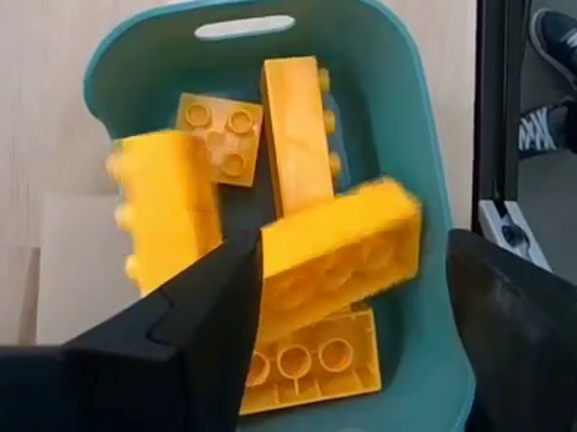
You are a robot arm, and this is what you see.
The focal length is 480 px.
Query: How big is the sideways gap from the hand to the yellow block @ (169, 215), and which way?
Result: Left: 56 millimeters
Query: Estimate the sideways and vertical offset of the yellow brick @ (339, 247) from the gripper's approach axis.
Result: Left: 2 millimeters, down: 21 millimeters
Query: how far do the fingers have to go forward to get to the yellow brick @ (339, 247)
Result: 40 millimeters
